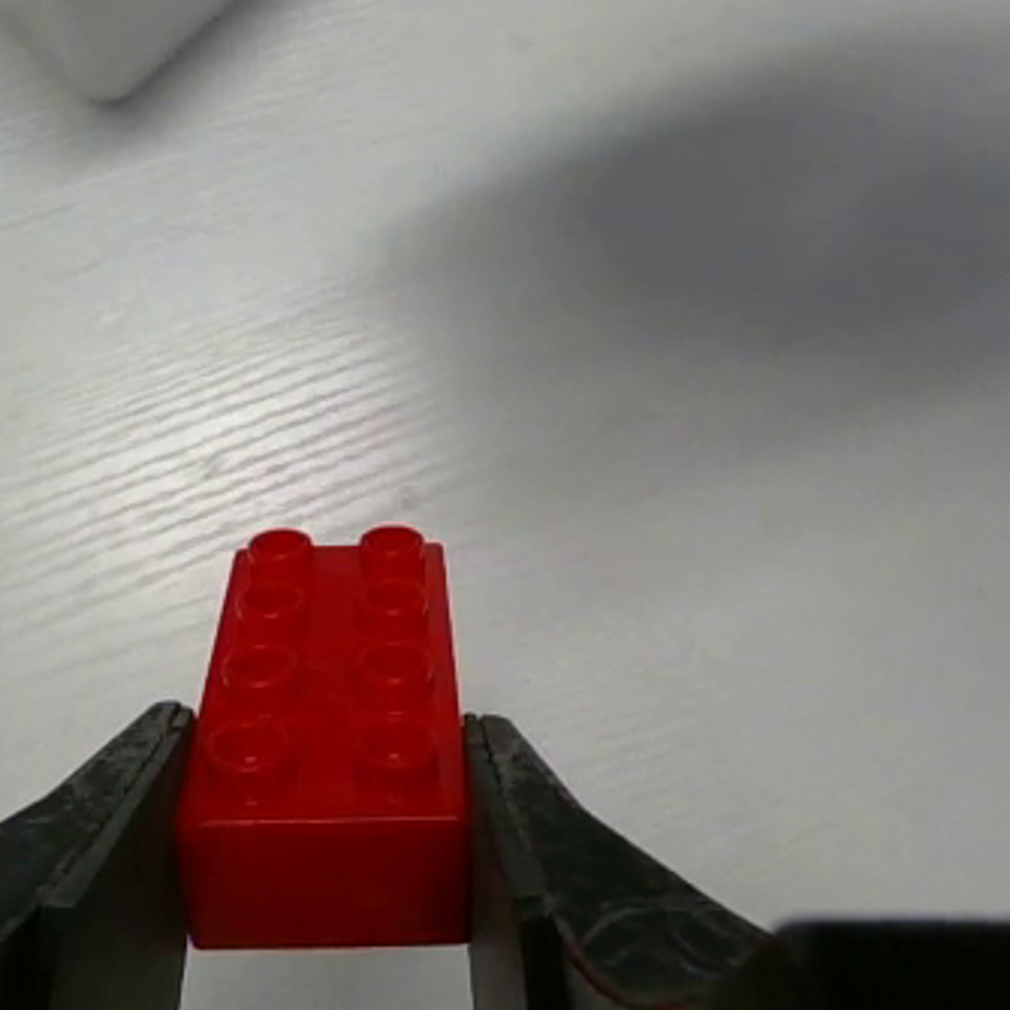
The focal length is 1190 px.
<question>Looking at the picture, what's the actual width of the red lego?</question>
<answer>In reality, the red lego is 3.0 cm wide.</answer>
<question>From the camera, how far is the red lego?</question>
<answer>From the viewpoint of this photo, the red lego is 12.7 cm away.</answer>
